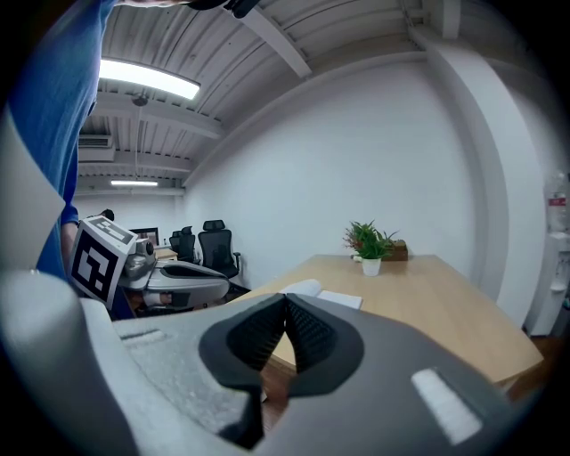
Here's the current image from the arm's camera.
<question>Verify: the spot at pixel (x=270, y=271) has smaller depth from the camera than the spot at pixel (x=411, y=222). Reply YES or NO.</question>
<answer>NO</answer>
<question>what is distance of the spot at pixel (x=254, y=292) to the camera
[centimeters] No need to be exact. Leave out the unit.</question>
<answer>59</answer>
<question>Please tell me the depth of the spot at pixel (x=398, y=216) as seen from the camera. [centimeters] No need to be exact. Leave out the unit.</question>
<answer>85</answer>
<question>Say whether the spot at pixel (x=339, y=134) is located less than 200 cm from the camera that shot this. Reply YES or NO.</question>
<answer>YES</answer>
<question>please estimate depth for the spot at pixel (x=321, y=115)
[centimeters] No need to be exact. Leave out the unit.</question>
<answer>113</answer>
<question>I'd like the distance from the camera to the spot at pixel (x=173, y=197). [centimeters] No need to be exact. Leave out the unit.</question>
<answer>383</answer>
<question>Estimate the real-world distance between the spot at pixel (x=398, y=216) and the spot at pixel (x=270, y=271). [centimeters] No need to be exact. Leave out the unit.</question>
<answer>148</answer>
